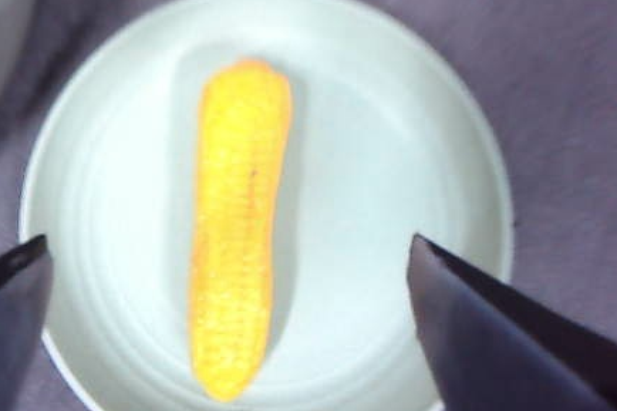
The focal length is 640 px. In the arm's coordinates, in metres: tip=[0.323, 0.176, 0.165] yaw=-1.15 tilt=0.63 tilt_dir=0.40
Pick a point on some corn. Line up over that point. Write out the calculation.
Corn: at (243, 118)
Where the gripper would land: (222, 271)
Error right in the picture ≈ 0.007 m
Error up in the picture ≈ 0.059 m
Picture right, in the arm's axes = (cos(yaw), sin(yaw)) = (cos(-1.15), sin(-1.15)) = (0.408, -0.913)
Picture up, in the arm's axes = (-sin(yaw), cos(yaw)) = (0.913, 0.408)
Move = error right × picture right + error up × picture up = 0.007 × (0.408, -0.913) + 0.059 × (0.913, 0.408) = (0.057, 0.018) m
Goal = tip + move = (0.323, 0.176) + (0.057, 0.018) = (0.380, 0.194) m
Distance to move = √(0.057² + 0.018²) = 0.060 m
Lined up before moving (within 0.02 m)? 0.060 ≥ 0.02, so no
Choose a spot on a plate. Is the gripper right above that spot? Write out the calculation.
Plate: at (393, 158)
Where the gripper would land: (222, 271)
Error right in the picture ≈ 0.076 m
Error up in the picture ≈ 0.052 m
Picture right, in the arm's axes = (cos(yaw), sin(yaw)) = (cos(-1.15), sin(-1.15)) = (0.408, -0.913)
Picture up, in the arm's axes = (-sin(yaw), cos(yaw)) = (0.913, 0.408)
Move = error right × picture right + error up × picture up = 0.076 × (0.408, -0.913) + 0.052 × (0.913, 0.408) = (0.078, -0.048) m
Goal = tip + move = (0.323, 0.176) + (0.078, -0.048) = (0.401, 0.128) m
Distance to move = √(0.078² + (-0.048)²) = 0.092 m
Lined up (within 0.02 m)? 0.092 ≥ 0.02, so no
